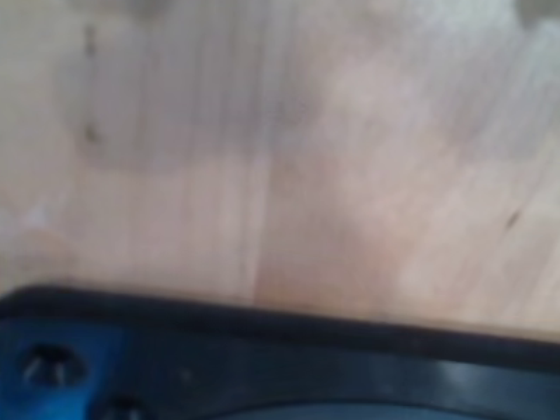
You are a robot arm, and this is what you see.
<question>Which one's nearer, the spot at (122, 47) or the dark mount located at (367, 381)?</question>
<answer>spot at (122, 47)</answer>
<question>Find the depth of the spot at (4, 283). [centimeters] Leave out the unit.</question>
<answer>13.5</answer>
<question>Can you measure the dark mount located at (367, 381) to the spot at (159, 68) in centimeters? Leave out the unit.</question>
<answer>6.2</answer>
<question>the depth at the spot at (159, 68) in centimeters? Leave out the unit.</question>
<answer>10.6</answer>
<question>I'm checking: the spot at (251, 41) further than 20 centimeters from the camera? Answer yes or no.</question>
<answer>no</answer>
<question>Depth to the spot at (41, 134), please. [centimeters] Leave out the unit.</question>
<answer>11.4</answer>
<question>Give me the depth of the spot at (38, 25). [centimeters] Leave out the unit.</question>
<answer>10.3</answer>
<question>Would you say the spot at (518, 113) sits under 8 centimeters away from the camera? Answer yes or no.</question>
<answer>no</answer>
